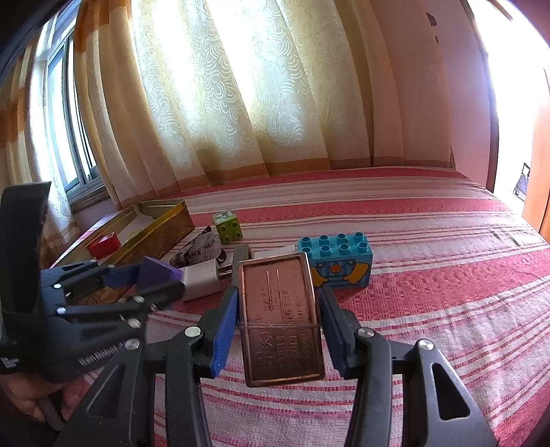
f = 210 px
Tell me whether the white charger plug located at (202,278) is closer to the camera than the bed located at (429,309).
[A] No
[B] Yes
A

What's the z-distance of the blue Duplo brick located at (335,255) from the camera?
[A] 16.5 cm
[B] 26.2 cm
A

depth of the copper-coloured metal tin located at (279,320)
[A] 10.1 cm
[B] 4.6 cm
A

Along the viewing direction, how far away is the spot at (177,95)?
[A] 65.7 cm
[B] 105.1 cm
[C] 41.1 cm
C

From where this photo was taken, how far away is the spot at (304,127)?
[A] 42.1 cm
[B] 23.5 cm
A

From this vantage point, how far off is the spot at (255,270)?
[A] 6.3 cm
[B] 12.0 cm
B

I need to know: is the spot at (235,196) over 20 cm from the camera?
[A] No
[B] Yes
B

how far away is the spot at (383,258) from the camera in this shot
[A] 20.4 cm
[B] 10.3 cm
A

